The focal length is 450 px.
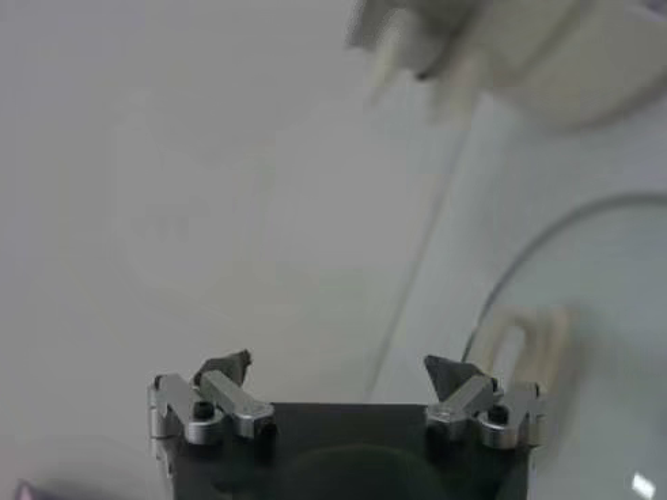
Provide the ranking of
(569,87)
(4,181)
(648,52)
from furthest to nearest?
(4,181)
(569,87)
(648,52)

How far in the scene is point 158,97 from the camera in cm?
65.5

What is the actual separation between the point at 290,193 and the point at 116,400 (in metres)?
0.41

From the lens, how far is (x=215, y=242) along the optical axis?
0.67 meters

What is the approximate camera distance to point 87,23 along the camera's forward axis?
64.3 cm

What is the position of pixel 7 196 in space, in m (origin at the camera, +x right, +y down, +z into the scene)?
(-0.476, -0.078, 0.635)

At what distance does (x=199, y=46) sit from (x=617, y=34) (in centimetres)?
56.2

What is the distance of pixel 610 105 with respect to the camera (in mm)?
308

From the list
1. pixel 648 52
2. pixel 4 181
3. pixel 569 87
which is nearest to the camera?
pixel 648 52

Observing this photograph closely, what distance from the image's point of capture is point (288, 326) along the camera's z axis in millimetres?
685

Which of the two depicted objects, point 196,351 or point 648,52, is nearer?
point 648,52

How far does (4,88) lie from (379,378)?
696 millimetres

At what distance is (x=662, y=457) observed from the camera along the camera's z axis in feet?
0.82

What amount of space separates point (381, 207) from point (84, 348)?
1.621ft

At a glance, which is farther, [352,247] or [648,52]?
[352,247]

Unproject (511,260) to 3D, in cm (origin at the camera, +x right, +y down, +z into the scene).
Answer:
(16.5, 1.0, 42.1)

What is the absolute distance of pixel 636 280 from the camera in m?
0.29

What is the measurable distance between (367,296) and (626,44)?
0.48 meters

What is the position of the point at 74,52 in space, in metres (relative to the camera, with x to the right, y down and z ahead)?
(-0.379, -0.288, 0.643)

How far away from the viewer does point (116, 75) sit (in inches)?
25.51

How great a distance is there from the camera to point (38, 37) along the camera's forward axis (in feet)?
2.09

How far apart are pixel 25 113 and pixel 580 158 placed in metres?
0.71

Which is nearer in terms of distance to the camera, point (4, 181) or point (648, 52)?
point (648, 52)
